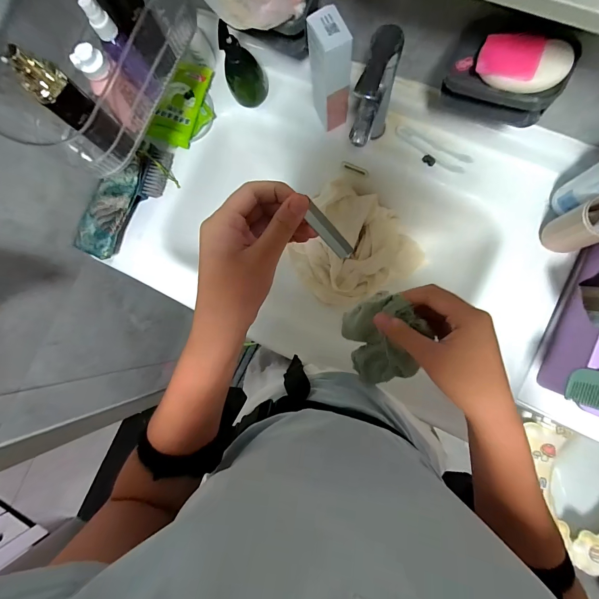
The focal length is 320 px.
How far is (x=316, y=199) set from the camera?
2.137ft

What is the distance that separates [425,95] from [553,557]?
0.61m

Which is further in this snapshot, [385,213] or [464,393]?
[385,213]

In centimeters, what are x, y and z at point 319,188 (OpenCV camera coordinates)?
(4.0, -22.5, 64.3)

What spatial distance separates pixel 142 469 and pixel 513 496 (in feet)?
1.00

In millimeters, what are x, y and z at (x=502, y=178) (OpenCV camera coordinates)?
(332, -198, 523)

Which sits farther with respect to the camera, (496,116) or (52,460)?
(52,460)

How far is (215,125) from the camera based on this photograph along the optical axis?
0.62m

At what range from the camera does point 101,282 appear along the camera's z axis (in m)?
0.68

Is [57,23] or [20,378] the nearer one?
[57,23]

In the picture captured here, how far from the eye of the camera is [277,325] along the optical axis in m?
0.57

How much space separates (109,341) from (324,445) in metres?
0.65

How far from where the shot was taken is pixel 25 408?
0.65m

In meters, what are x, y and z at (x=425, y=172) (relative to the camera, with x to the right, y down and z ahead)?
(0.231, -0.233, 0.584)

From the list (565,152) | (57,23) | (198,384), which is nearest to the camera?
(198,384)

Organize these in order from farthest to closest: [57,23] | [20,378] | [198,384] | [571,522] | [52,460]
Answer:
[52,460] → [571,522] → [20,378] → [57,23] → [198,384]

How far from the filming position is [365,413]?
0.39 metres

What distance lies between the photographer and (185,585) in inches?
6.14

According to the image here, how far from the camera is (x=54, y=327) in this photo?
2.044 ft

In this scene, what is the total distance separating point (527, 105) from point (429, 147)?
0.622 ft

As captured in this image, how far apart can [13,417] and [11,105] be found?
56.7 cm

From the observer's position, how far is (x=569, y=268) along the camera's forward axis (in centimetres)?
52.0

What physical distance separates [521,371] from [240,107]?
0.69m
